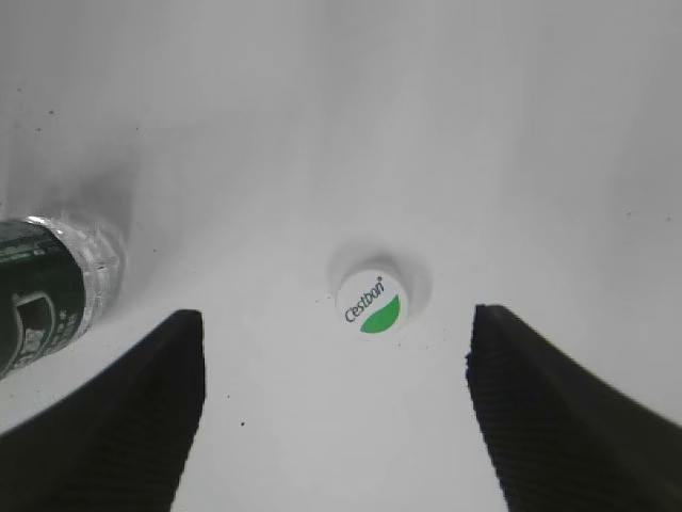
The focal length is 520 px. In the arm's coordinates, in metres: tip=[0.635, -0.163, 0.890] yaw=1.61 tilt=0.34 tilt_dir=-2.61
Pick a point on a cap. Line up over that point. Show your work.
Cap: pixel (372, 302)
Where the gripper would land: (370, 271)
Offset right in the image ≈ 0.000 m
Offset up in the image ≈ -0.013 m
Image right, in the arm's axes = (cos(yaw), sin(yaw)) = (cos(1.61), sin(1.61)) = (-0.039, 0.999)
Image up, in the arm's axes = (-sin(yaw), cos(yaw)) = (-0.999, -0.039)
Move = offset right × image right + offset up × image up = 0.000 × (-0.039, 0.999) + (-0.013) × (-0.999, -0.039) = (0.013, 0.001) m
New position = tip + move = (0.635, -0.163) + (0.013, 0.001) = (0.648, -0.162) m
Length of the move = √(0.013² + 0.001²) = 0.013 m
Lined up to begin with (within 0.02 m)? 0.013 < 0.02, so yes
